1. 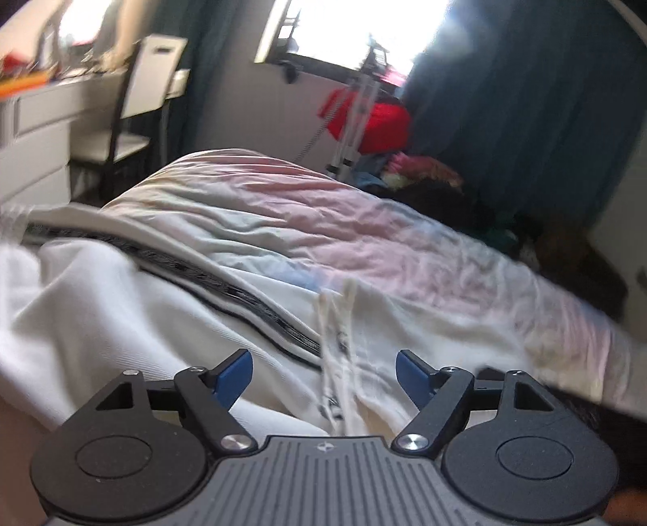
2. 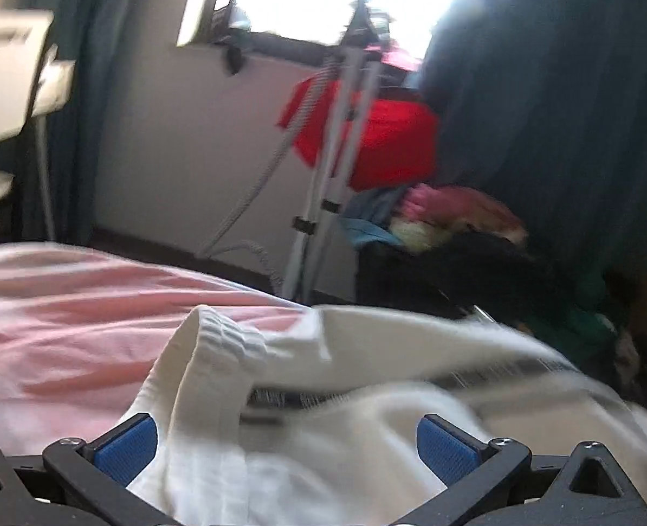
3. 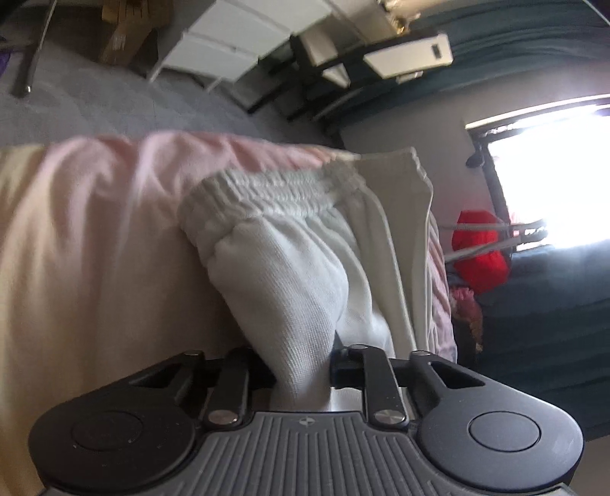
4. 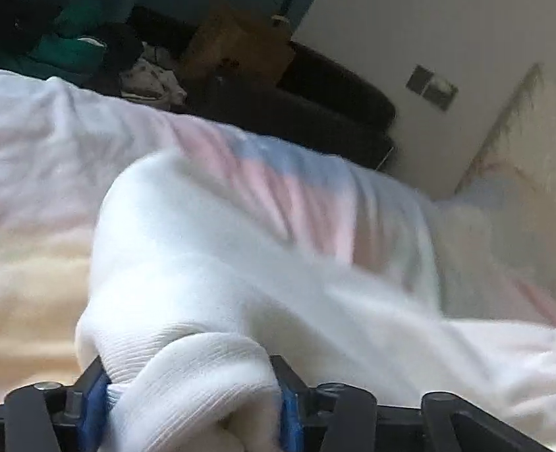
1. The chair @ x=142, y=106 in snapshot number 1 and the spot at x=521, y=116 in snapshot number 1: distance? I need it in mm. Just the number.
1887
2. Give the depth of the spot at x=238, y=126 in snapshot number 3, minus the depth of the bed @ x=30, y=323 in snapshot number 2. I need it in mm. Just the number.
928
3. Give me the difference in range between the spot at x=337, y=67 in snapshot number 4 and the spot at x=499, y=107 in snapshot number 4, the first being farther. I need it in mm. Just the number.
321
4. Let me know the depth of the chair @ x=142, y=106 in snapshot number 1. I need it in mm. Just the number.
983
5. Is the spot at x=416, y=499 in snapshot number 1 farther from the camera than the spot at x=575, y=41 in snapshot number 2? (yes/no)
no
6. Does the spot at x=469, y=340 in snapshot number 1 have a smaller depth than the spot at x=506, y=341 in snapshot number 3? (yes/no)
yes
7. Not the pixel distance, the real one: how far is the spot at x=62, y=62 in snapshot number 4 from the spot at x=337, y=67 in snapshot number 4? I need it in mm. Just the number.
949
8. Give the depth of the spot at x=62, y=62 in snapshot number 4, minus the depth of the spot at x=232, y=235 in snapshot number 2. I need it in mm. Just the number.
-704
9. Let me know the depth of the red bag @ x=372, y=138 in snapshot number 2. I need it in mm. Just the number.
989
